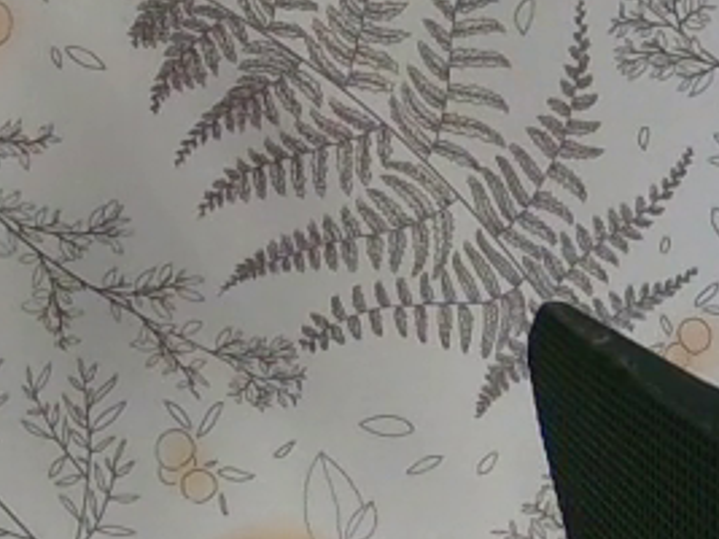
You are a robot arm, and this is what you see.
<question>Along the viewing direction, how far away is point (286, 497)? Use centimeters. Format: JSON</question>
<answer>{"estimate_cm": 25.2}</answer>
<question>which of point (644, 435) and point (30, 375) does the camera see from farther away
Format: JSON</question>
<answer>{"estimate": "point (30, 375)"}</answer>
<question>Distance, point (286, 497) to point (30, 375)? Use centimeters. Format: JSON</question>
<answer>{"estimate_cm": 6.6}</answer>
